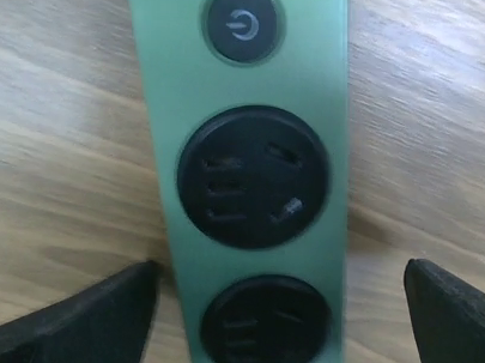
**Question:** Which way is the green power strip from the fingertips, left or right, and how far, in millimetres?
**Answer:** Best guess: 4 millimeters to the left.

